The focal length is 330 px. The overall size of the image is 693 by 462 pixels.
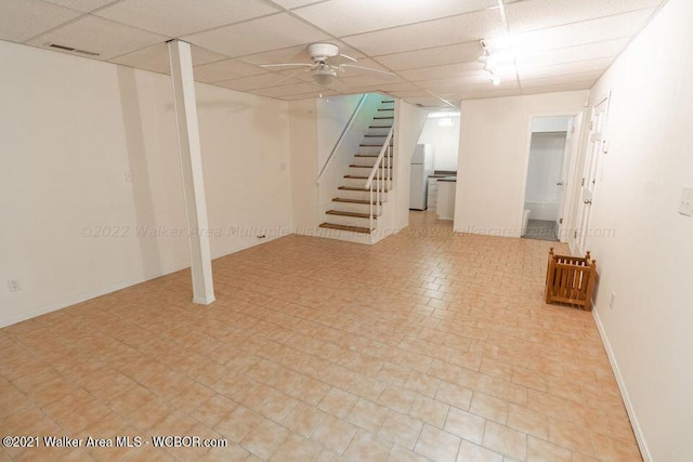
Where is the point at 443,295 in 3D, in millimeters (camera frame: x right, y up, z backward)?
(1021, -684, -3486)

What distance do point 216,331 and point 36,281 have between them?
71.2 inches

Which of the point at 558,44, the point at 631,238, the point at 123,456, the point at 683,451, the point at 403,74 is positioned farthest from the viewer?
the point at 403,74

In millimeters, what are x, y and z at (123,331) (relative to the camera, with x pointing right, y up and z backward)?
(-1905, -862, -2834)

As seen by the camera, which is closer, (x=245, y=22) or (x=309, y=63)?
(x=245, y=22)

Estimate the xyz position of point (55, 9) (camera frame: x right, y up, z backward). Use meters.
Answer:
(-1.88, 1.44, -2.14)

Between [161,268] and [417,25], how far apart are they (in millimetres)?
3830

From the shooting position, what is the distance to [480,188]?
596 cm

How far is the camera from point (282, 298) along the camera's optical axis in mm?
3480

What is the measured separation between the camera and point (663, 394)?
1.51 meters

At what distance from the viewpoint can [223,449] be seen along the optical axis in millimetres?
1701

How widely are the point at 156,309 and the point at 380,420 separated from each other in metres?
2.47

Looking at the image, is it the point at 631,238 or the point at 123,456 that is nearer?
the point at 123,456

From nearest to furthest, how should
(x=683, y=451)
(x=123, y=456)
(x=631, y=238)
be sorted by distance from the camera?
(x=683, y=451) < (x=123, y=456) < (x=631, y=238)

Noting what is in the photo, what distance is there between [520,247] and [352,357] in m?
3.95

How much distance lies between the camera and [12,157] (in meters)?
2.82

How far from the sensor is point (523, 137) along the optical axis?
545cm

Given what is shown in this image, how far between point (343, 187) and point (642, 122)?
4.64m

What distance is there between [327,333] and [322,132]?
4.02 metres

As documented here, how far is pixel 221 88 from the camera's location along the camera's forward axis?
455 cm

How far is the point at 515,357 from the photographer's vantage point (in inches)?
95.8

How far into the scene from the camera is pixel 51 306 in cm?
318
